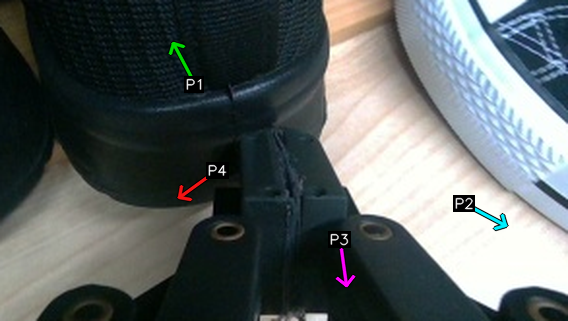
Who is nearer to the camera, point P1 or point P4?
point P1
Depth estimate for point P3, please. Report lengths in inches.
2.8 inches
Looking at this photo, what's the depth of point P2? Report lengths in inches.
6.1 inches
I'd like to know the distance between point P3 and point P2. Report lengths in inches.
4.2 inches
